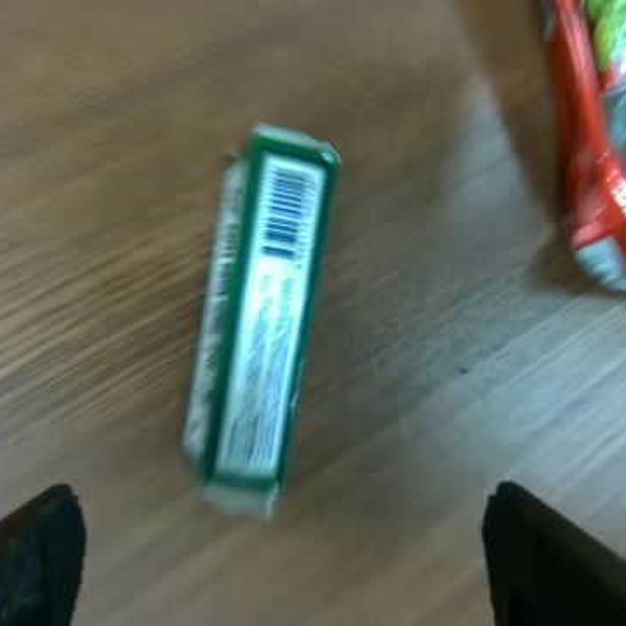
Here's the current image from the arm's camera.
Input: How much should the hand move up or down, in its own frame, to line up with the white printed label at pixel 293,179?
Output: up by 3.8 centimeters
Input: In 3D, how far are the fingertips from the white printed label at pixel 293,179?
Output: 8.8 centimeters
